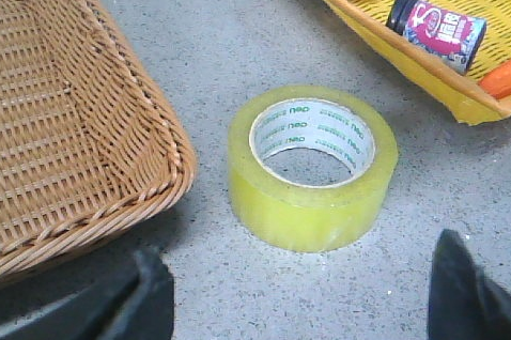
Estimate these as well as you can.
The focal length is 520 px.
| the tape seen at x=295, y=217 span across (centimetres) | 10.2 |
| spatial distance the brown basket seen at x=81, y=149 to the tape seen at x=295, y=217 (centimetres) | 15.8 |
